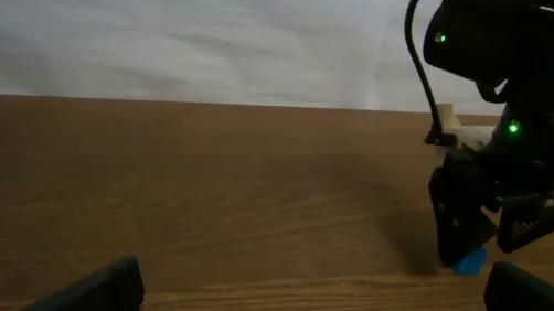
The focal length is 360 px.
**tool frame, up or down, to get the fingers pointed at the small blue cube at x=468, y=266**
Shift down.

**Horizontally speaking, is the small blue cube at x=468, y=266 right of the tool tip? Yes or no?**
yes

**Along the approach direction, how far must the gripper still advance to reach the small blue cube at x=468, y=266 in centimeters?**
19.5 cm from the fingertips.

